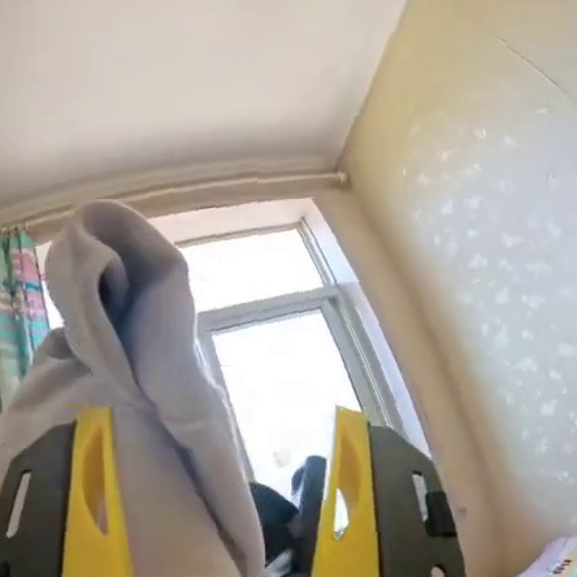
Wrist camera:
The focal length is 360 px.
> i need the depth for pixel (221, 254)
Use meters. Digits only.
2.020
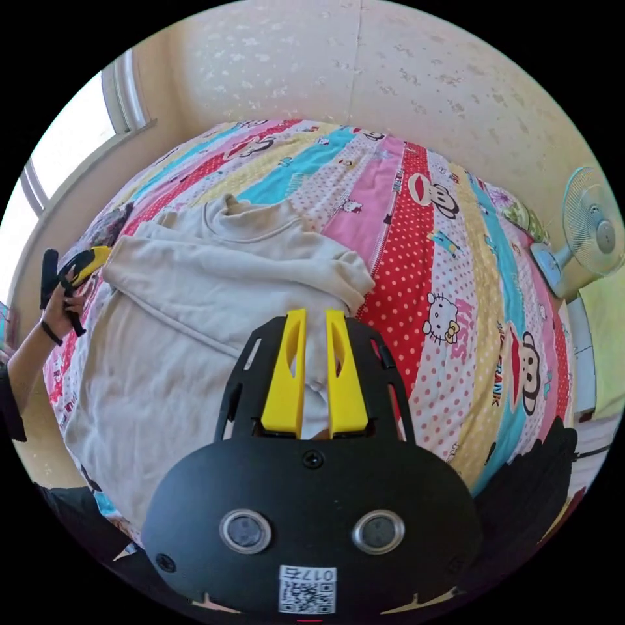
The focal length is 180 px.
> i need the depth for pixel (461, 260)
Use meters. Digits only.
0.251
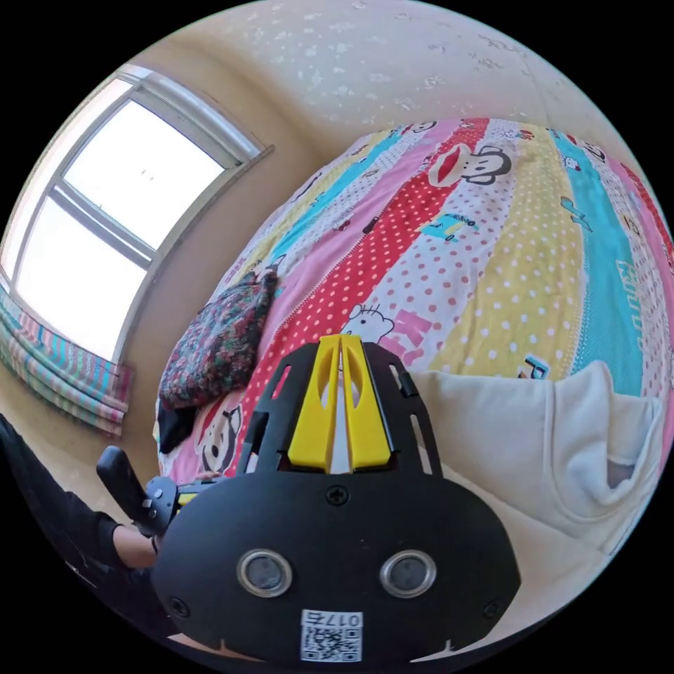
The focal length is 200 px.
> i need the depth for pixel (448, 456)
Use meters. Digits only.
0.097
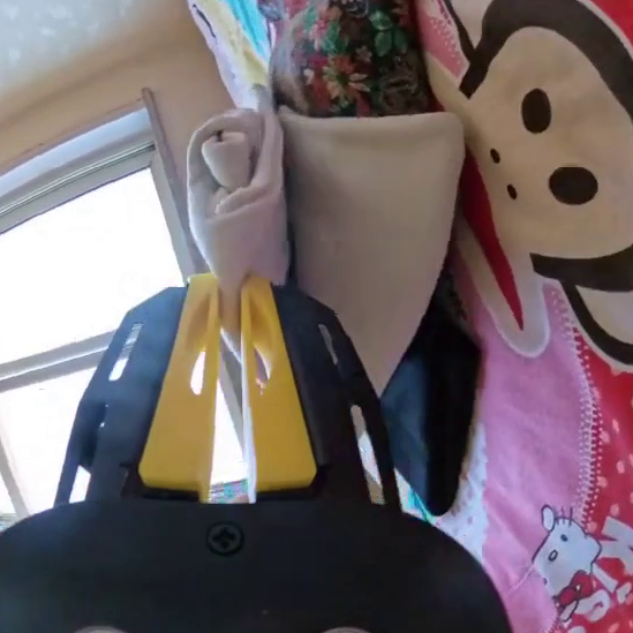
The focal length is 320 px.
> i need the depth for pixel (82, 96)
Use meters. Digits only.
0.812
